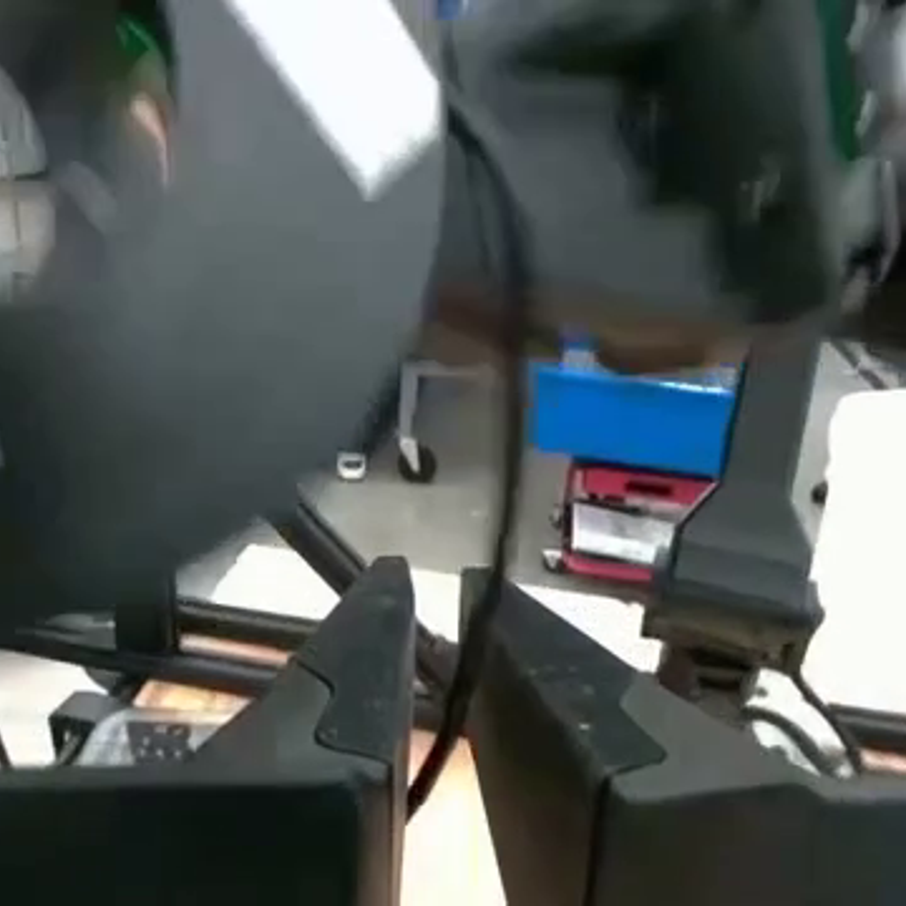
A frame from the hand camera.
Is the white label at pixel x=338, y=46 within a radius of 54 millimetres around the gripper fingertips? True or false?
false
